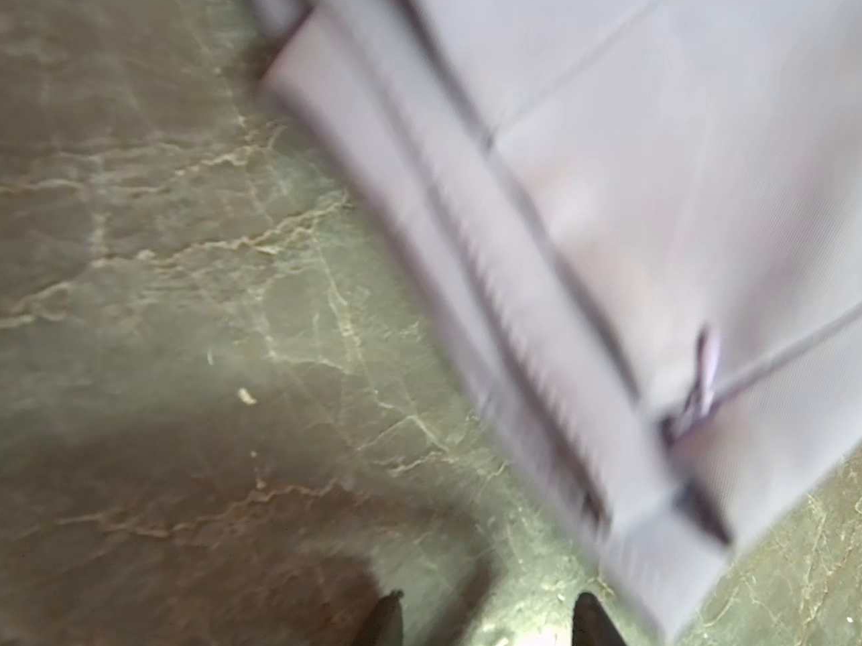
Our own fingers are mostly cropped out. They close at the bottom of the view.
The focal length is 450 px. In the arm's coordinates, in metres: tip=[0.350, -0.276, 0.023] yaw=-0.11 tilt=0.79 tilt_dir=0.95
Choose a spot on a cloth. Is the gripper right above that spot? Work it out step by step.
Cloth: pixel (726, 193)
Going straight down, the gripper lands at: (462, 600)
Gap right in the picture ≈ 0.045 m
Gap up in the picture ≈ 0.085 m
Picture right, in the arm's axes = (cos(yaw), sin(yaw)) = (cos(-0.11), sin(-0.11)) = (0.994, -0.110)
Picture up, in the arm's axes = (-sin(yaw), cos(yaw)) = (0.110, 0.994)
Move = gap right × picture right + gap up × picture up = 0.045 × (0.994, -0.110) + 0.085 × (0.110, 0.994) = (0.054, 0.080) m
New position = tip + move = (0.350, -0.276) + (0.054, 0.080) = (0.404, -0.196) m
Distance to move = √(0.054² + 0.080²) = 0.097 m
Lined up (within 0.02 m)? 0.097 ≥ 0.02, so no
